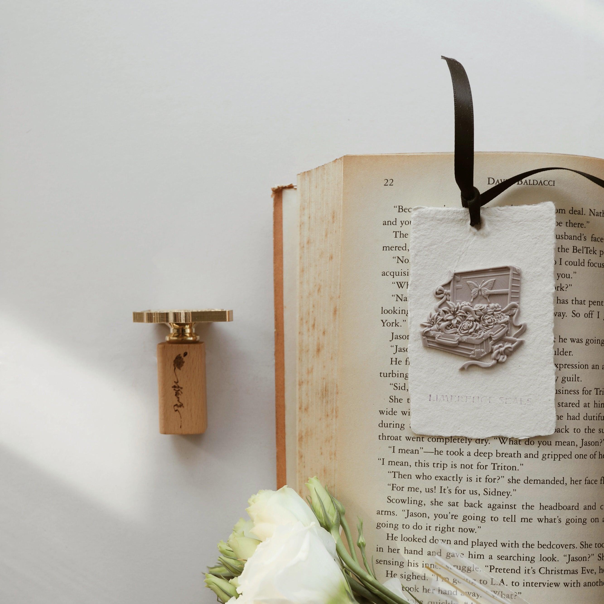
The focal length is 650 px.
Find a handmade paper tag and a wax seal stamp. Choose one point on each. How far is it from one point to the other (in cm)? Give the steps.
Handmade paper tag: pixel (481, 323), depth ≈ 25.3 cm
Wax seal stamp: pixel (182, 369), depth ≈ 27.9 cm
Gap across the image ≈ 12.4 cm
Depth gap = 27.9 − 25.3 = 2.6 cm
Total distance = √(gap across the image² + depth gap²) = √(12.4² + 2.6²) = 12.7 cm
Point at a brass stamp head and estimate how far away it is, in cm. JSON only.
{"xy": [183, 320], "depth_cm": 26.7}
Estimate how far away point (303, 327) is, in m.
0.270
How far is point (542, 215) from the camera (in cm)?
25.5
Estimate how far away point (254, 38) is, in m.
0.294
